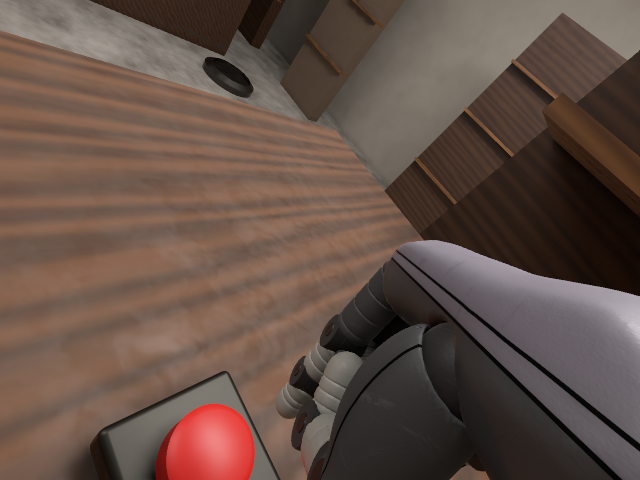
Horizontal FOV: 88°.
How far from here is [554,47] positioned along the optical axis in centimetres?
213.9

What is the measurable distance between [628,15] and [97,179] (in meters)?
3.528

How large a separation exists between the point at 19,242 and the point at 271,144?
1.383ft

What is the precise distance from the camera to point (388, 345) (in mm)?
80

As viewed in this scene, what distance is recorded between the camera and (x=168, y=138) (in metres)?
0.434

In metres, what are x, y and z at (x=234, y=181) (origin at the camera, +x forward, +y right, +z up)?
(0.462, -0.120, 0.082)

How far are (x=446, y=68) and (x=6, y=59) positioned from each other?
349.8 centimetres

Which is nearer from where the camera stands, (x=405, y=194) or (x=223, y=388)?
(x=223, y=388)

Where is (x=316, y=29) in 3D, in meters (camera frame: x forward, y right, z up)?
(3.256, -0.035, 2.078)

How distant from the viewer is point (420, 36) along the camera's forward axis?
3.263m

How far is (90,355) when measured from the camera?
0.753ft

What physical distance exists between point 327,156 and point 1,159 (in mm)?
551

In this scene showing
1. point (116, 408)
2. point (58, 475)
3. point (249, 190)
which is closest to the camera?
point (58, 475)

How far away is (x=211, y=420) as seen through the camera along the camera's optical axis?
202 millimetres

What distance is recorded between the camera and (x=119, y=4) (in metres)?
2.364

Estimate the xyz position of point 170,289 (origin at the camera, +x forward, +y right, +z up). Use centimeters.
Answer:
(29.8, -13.5, -4.5)

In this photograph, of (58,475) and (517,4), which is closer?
(58,475)

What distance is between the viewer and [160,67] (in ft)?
7.433

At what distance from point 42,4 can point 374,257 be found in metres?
2.568

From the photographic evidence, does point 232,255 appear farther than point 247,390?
Yes

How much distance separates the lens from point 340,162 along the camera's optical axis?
0.761 m

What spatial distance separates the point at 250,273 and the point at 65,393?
191 millimetres

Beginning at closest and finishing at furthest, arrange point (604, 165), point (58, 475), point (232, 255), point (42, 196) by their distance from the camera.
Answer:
1. point (58, 475)
2. point (42, 196)
3. point (232, 255)
4. point (604, 165)
